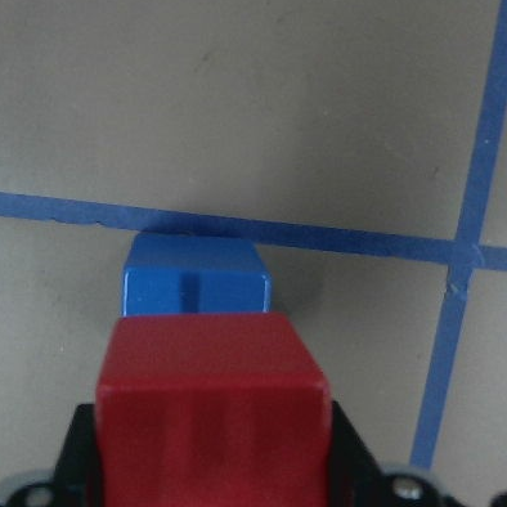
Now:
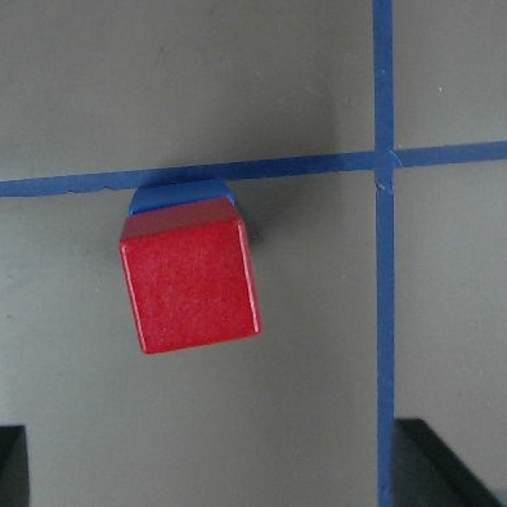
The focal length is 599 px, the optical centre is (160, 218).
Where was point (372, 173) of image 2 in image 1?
[445, 268]
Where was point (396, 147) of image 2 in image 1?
[483, 241]
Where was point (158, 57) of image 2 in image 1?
[200, 66]
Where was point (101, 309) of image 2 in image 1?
[62, 375]
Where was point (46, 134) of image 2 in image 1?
[34, 138]
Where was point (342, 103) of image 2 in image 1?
[426, 172]
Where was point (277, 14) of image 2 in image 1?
[366, 41]
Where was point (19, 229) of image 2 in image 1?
out of view
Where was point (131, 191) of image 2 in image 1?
[131, 233]
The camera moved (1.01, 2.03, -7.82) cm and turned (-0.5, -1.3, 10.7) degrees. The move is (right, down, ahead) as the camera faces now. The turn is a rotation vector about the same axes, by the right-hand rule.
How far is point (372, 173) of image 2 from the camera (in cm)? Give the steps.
In image 1: (445, 268)
Lens distortion: small
With the camera's turn undone = (445, 268) rotated by (0.5, 1.3, -10.7) degrees = (466, 208)
Disparity in x = 466 - 372 = 94 px
Pixels from centre = 466 - 160 = 306 px
Depth = (focal length × move right - pixels from centre × move ahead) / disparity = (599 × 1.01 - 306 × (-7.82)) / 94 = (604.99 - (-2392.92)) / 94 = 2997.91 / 94 = 31.9 cm
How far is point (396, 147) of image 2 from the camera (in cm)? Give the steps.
In image 1: (483, 241)
Lens distortion: small
With the camera's turn undone = (483, 241) rotated by (0.5, 1.3, -10.7) degrees = (499, 174)
Disparity in x = 499 - 396 = 103 px
Pixels from centre = 499 - 160 = 339 px
Depth = (focal length × move right - pixels from centre × move ahead) / disparity = (599 × 1.01 - 339 × (-7.82)) / 103 = (604.99 - (-2650.98)) / 103 = 3255.97 / 103 = 31.6 cm
